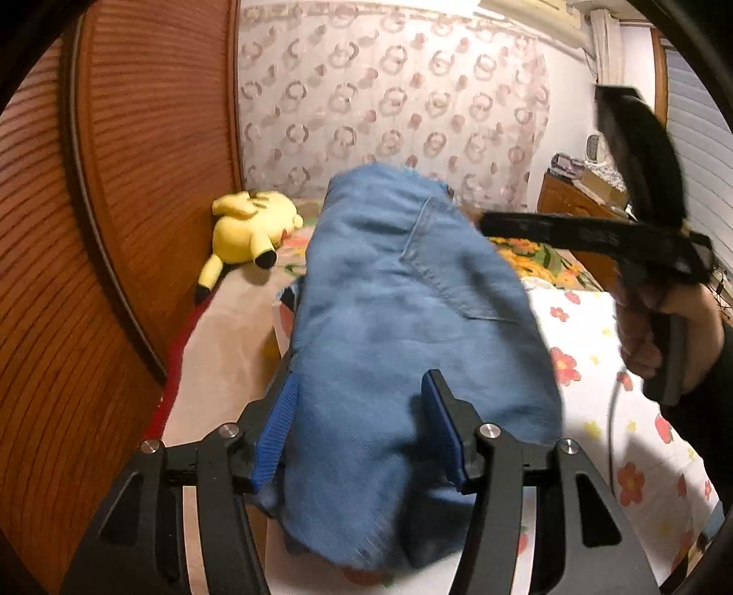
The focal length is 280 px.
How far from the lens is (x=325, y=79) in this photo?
1.350 meters

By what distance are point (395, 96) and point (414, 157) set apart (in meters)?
0.454

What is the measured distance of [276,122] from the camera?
1510 millimetres

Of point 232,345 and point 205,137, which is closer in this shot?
point 232,345

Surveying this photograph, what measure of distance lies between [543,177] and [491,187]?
0.501 metres

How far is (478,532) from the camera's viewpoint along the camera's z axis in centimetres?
4.3

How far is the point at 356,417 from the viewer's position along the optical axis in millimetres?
108

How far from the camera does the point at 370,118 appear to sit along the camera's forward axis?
1.538 metres

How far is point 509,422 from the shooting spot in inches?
4.60

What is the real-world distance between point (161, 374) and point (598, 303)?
0.865m

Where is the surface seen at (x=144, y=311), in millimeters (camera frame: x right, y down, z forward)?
(-448, 3, 471)

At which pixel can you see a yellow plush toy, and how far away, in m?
(250, 227), 0.713 m

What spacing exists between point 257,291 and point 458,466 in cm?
64.6

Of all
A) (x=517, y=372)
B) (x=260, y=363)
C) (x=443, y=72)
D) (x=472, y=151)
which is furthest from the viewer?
(x=472, y=151)

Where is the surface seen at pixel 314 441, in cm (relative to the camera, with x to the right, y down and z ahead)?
(-1.8, 5.1, 10.1)

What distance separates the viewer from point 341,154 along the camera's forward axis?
1679 mm

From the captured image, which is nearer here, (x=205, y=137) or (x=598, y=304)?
(x=598, y=304)

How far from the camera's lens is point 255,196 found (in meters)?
0.908

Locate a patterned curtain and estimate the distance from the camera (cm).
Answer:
(390, 101), 146.3 cm
